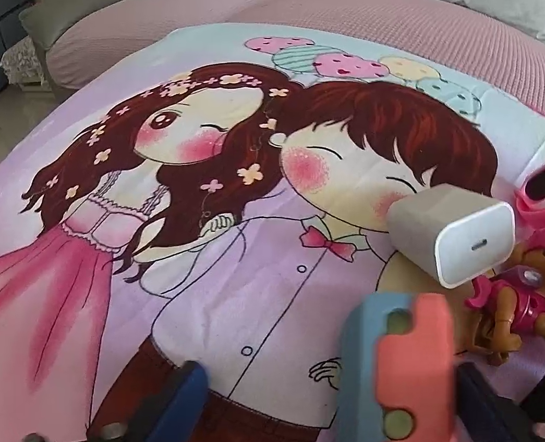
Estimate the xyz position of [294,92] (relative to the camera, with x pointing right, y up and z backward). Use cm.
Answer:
(1.3, 9.2, -21.6)

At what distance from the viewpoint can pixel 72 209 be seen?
0.567 ft

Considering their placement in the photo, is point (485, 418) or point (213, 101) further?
point (213, 101)

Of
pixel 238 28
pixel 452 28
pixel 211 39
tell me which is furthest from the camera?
pixel 452 28

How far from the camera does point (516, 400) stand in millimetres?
90

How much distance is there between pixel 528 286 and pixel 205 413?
0.14m

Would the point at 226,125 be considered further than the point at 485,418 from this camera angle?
Yes

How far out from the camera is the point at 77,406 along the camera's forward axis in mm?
103

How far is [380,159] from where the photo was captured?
0.567 ft

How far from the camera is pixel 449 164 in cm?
16.9

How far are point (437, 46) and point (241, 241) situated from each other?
0.36m

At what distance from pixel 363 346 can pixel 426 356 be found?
0.88 inches

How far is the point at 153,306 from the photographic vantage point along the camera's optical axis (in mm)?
130

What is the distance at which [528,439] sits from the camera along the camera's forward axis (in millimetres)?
45

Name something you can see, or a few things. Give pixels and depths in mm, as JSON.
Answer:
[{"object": "orange-and-blue carrot knife", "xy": [403, 388], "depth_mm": 87}, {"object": "printed blanket", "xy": [68, 242], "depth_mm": 157}, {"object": "white charger", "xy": [453, 242], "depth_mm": 102}]

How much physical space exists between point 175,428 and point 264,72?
0.24 m

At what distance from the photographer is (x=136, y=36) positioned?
55.6cm

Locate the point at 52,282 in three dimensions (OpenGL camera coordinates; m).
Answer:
(-0.120, -0.026, -0.141)
